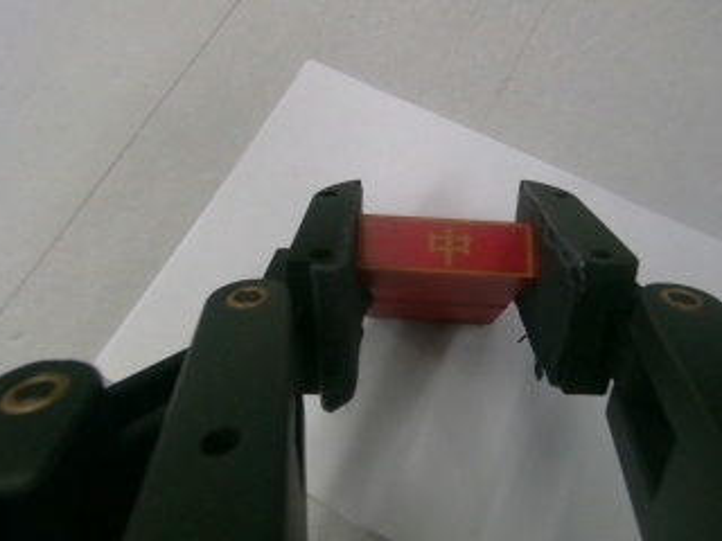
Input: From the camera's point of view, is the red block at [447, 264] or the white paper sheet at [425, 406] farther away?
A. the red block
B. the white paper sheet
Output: B
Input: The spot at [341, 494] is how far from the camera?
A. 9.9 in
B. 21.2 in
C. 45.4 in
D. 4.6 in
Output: D
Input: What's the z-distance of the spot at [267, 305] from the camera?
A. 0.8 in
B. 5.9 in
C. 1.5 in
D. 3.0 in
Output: D
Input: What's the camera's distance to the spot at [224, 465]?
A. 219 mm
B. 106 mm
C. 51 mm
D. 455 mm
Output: C
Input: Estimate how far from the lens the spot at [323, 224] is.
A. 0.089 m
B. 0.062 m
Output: A
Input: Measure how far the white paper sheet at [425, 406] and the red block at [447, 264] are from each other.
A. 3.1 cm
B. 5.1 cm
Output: B
